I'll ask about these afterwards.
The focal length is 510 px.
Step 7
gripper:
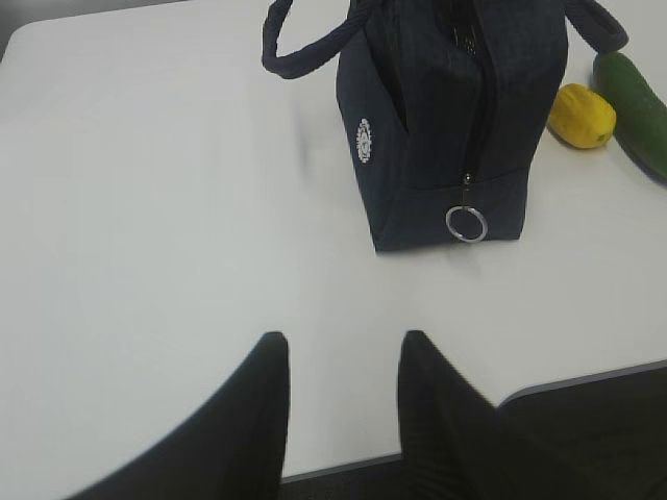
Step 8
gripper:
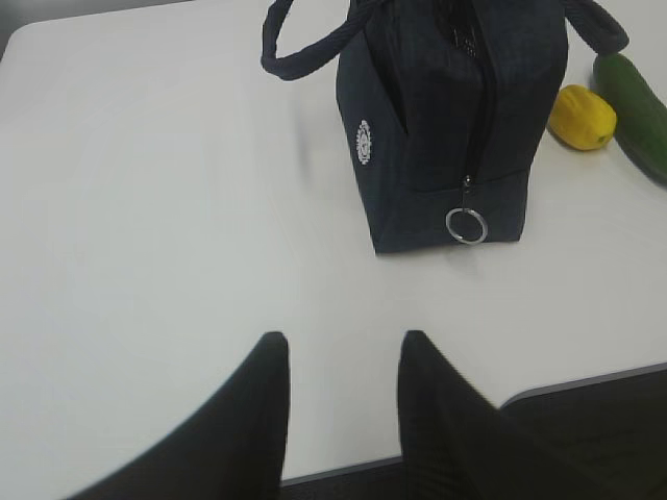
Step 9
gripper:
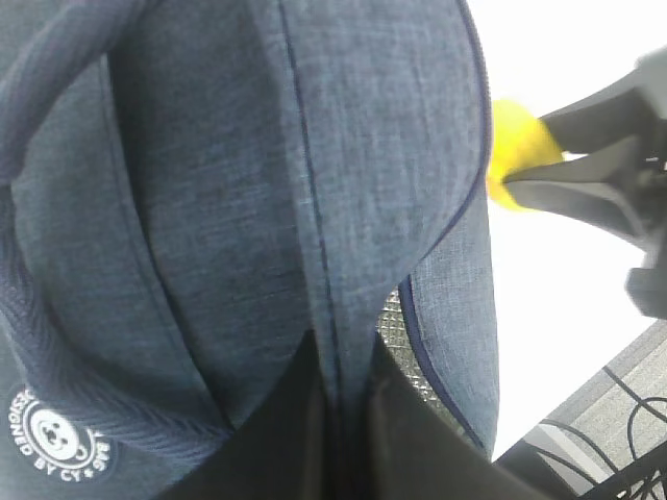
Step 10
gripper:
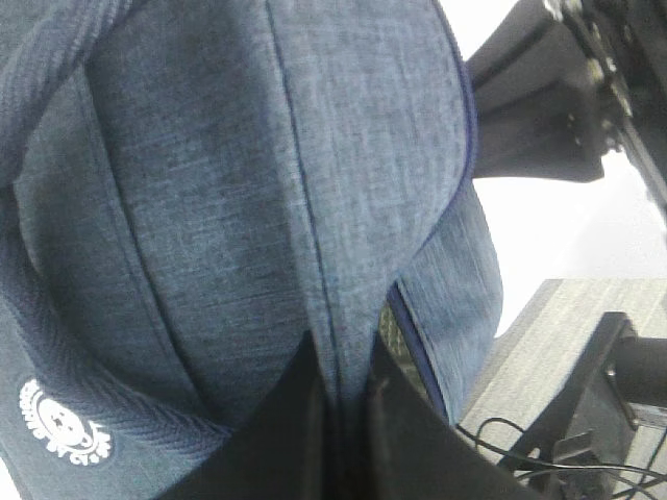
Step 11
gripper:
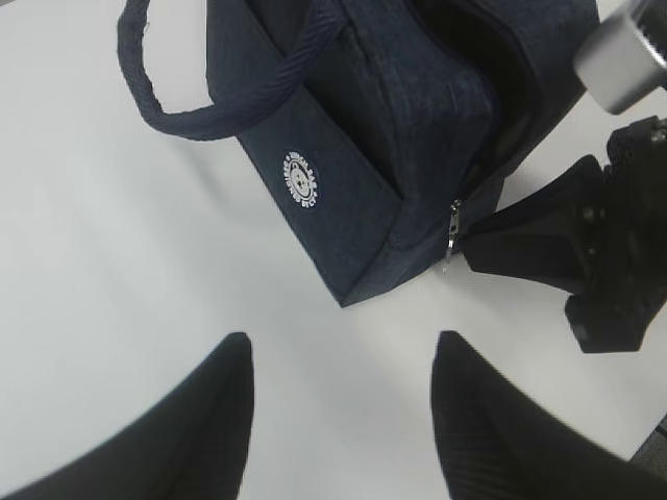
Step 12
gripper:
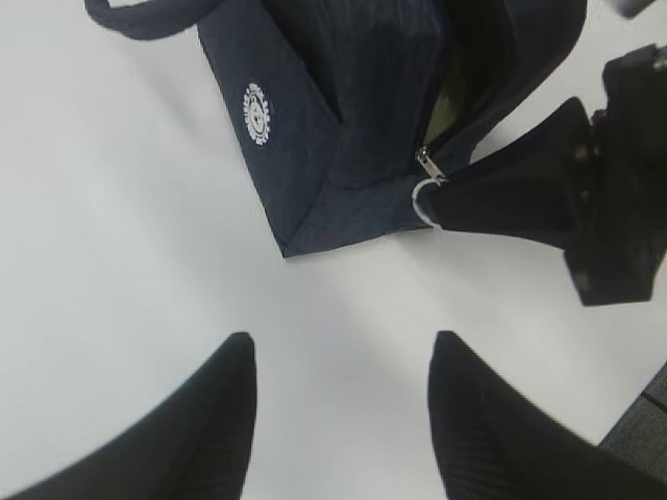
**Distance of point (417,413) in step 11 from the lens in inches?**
Roughly 12.0in from the viewpoint.

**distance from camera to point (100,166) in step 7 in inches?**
Roughly 18.6in.

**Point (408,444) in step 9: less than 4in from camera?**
yes

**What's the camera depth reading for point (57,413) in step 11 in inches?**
11.3in.

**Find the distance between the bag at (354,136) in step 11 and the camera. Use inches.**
Depth: 8.3in.

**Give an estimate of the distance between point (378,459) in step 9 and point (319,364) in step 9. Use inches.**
Best guess: 1.1in.

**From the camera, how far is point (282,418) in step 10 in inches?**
Approximately 3.2in.

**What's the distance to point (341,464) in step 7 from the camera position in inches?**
Its depth is about 12.4in.

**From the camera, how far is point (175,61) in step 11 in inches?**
15.9in or so.

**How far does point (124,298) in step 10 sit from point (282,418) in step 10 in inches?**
~3.1in

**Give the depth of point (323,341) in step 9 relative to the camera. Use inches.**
3.7in, roughly.

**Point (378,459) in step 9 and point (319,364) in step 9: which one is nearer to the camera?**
I'd say point (378,459) in step 9.

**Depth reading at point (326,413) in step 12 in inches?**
Point (326,413) in step 12 sits about 11.6in away.

